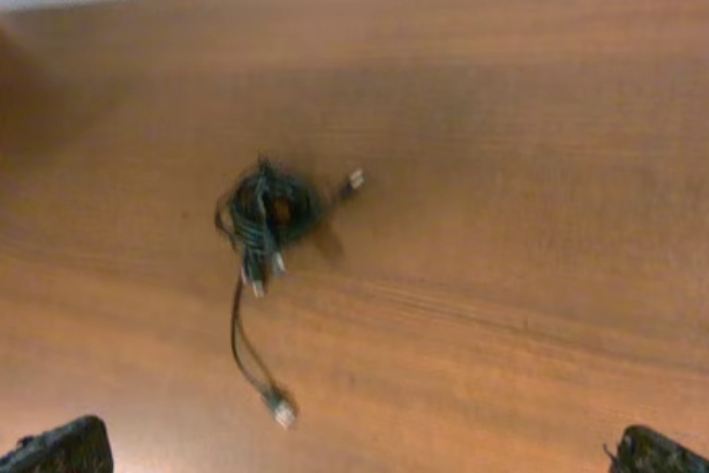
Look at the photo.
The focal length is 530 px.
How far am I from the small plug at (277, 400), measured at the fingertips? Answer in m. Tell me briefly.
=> Around 0.366 m, I'd say.
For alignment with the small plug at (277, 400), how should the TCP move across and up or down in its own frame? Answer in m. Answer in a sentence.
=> Move the gripper 0.078 m left and 0.224 m down.
